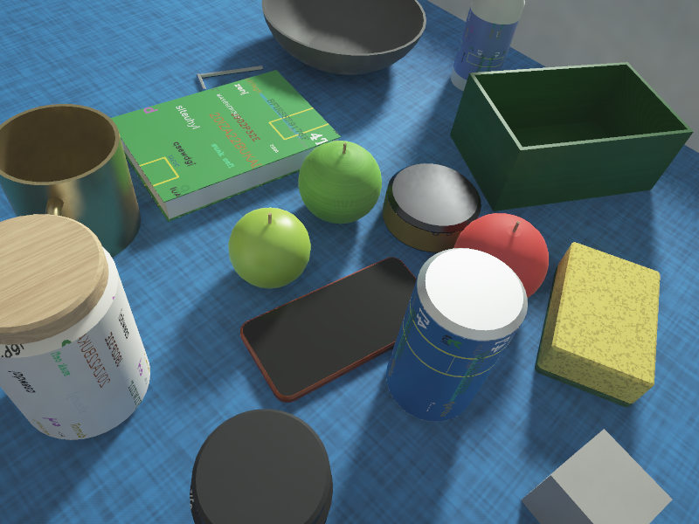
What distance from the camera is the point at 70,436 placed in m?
0.362

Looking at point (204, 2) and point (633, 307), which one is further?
point (204, 2)

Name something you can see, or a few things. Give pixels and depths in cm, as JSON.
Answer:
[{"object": "sponge", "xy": [601, 326], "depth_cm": 42.9}, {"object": "bowl", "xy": [346, 31], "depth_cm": 71.0}, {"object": "can", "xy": [453, 332], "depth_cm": 31.6}, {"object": "jar", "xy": [66, 329], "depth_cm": 28.6}]

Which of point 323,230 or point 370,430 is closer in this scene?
point 370,430

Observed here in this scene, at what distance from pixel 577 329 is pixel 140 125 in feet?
1.377

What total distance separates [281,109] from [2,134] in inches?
9.73

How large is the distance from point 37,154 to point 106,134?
59 millimetres

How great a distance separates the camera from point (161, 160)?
50.6cm

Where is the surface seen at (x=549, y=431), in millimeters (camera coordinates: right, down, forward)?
(145, 123, 413)

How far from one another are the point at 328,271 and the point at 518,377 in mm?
174

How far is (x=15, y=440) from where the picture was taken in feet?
1.209

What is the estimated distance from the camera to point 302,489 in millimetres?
241

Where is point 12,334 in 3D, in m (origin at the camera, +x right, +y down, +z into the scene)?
(-0.160, 0.034, 0.271)

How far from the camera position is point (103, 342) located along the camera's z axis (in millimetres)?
312

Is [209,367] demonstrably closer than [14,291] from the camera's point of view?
No

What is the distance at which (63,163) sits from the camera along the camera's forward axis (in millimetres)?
478

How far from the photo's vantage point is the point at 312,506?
238mm

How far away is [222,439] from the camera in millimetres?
251
